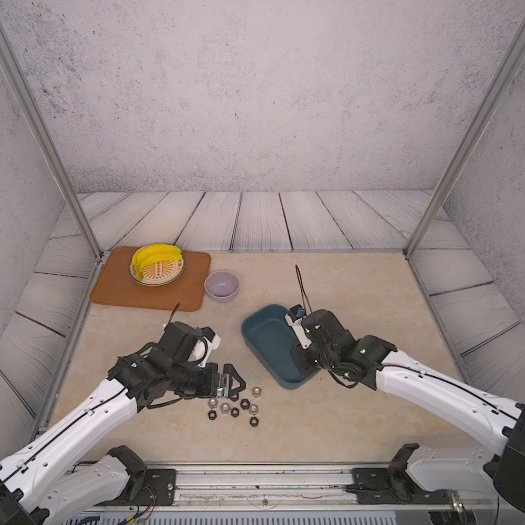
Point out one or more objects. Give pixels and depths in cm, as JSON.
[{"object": "lilac plastic bowl", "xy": [220, 286], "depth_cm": 109.0}, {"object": "brown rectangular mat", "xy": [115, 284], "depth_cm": 112.9}, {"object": "patterned round plate", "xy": [160, 273], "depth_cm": 115.8}, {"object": "yellow banana bunch", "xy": [143, 255], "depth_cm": 115.1}, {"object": "aluminium base rail", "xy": [198, 487], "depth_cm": 75.7}]
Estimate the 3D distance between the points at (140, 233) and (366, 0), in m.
0.914
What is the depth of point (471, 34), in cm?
76.0
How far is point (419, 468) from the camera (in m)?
0.606
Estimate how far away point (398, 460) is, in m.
0.662
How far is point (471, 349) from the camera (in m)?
0.953
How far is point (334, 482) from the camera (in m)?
0.759
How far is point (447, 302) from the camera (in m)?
1.061
